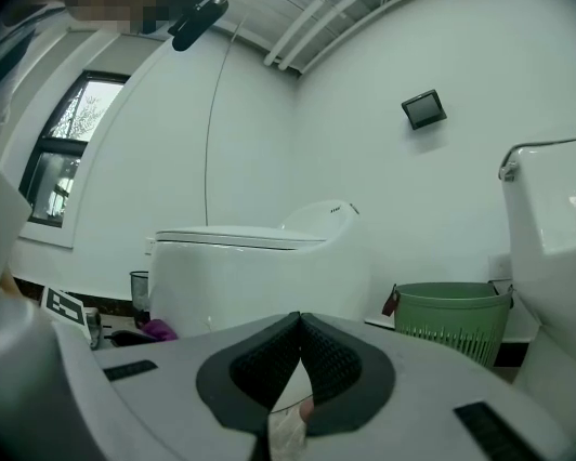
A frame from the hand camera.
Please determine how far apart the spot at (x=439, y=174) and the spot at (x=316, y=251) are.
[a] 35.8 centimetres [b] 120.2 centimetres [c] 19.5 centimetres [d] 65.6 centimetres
[d] 65.6 centimetres
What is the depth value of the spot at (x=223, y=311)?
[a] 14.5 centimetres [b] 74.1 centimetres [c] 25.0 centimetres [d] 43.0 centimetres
[c] 25.0 centimetres
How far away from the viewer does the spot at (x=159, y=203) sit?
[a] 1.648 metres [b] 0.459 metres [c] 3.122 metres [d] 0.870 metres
[d] 0.870 metres
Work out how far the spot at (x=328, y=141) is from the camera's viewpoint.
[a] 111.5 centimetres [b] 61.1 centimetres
[a] 111.5 centimetres
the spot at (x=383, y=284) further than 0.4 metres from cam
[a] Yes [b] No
[a] Yes
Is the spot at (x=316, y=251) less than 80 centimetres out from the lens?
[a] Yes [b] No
[a] Yes
